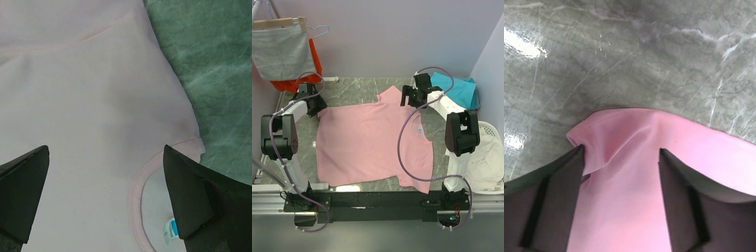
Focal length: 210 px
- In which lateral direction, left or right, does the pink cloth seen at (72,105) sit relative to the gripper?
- Left.
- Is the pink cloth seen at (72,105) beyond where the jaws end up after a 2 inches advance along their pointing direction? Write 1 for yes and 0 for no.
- 1
